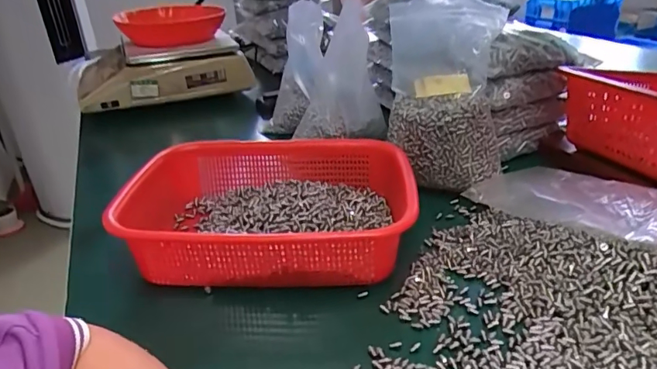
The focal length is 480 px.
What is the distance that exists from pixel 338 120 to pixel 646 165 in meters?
0.372

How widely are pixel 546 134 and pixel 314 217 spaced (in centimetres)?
37.8

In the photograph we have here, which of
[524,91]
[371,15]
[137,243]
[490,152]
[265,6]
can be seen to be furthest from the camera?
[265,6]

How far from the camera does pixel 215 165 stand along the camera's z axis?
60.8 cm

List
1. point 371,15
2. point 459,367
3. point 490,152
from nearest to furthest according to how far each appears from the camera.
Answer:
point 459,367 < point 490,152 < point 371,15

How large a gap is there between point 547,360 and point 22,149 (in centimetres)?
277.5

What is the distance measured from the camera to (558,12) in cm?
248.9

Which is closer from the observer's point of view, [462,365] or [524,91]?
[462,365]

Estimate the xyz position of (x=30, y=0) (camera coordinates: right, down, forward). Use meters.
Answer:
(-1.289, -0.796, 2.084)

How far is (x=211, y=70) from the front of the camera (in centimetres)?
100.8

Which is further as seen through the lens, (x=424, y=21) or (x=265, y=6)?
(x=265, y=6)

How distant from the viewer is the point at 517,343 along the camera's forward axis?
1.233 ft

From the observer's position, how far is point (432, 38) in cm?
63.3

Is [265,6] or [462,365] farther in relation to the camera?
[265,6]

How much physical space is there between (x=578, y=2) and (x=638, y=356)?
254.4 cm

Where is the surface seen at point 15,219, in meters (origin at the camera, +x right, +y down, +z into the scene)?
(-1.520, 0.171, 2.336)

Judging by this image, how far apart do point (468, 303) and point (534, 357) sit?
0.240 ft

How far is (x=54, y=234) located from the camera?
2.329m

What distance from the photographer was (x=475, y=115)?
0.540 m

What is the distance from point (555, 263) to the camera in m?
0.436

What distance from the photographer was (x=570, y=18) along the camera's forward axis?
249.2 centimetres

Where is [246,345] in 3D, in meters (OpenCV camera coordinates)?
(-0.081, 0.160, 0.479)

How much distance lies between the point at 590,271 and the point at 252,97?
0.808 meters
